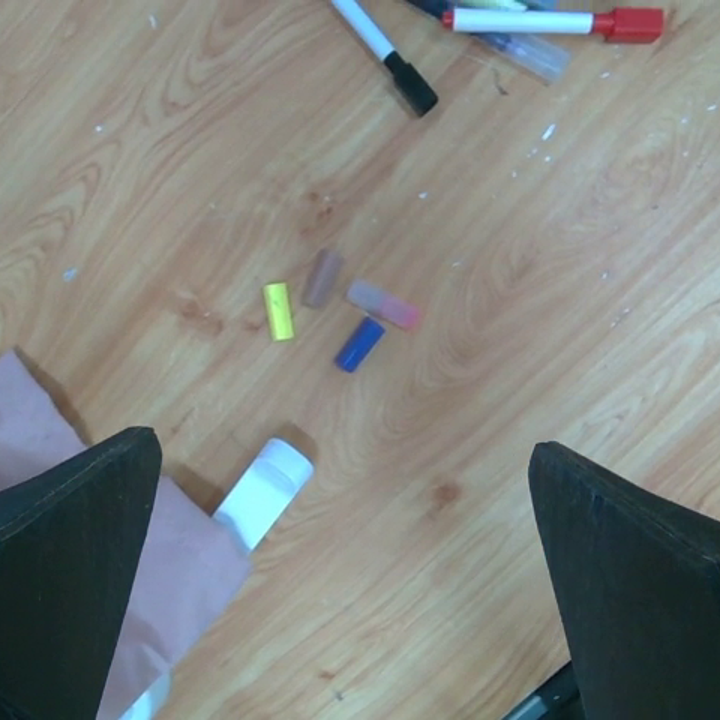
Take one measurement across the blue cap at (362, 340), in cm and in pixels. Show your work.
Physical span ≈ 3.2 cm
Edges: (341, 369), (377, 321)
Span in pixels = √((377 − 341)² + (369 − 321)²) = 60 px
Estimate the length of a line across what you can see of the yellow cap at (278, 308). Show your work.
Physical span ≈ 3.2 cm
Edges: (274, 282), (283, 341)
Span in pixels = √((283 − 274)² + (341 − 282)²) = 60 px
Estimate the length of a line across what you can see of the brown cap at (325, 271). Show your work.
Physical span ≈ 3.3 cm
Edges: (310, 308), (334, 250)
Span in pixels = √((334 − 310)² + (308 − 250)²) = 63 px
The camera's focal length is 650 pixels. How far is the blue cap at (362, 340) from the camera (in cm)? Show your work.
Distance = focal length × physical span / span in pixels = 650 × 3.2 / 60 = 34.7 cm
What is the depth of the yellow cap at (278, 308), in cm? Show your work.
Distance = focal length × physical span / span in pixels = 650 × 3.2 / 60 = 34.7 cm
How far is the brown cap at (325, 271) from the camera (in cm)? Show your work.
Distance = focal length × physical span / span in pixels = 650 × 3.3 / 63 = 34.0 cm
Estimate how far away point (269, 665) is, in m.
0.38
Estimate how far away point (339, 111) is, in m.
0.34
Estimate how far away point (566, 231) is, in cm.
33.4
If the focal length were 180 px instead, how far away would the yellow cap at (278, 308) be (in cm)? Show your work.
Distance = focal length × physical span / span in pixels = 180 × 3.2 / 60 = 9.6 cm
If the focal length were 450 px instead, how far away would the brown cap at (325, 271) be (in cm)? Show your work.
Distance = focal length × physical span / span in pixels = 450 × 3.3 / 63 = 23.6 cm
